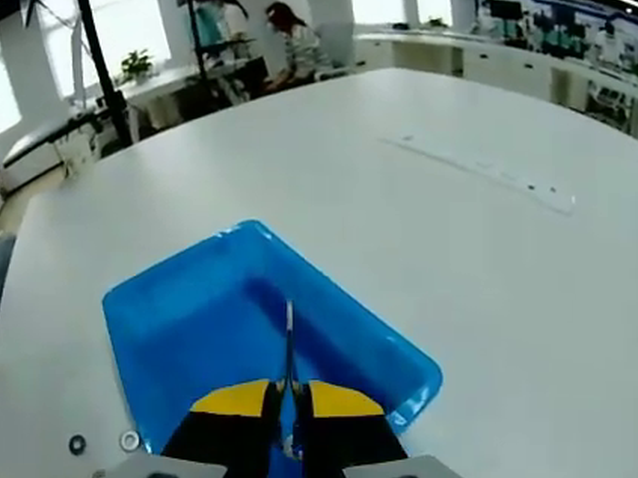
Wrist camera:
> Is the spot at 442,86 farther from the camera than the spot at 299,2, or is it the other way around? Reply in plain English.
Out of the spot at 442,86 and the spot at 299,2, the one further from the camera is the spot at 299,2.
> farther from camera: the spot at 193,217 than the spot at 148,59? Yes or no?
No.
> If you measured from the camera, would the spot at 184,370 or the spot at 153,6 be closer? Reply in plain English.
Between the spot at 184,370 and the spot at 153,6, the one that comes first in depth is the spot at 184,370.
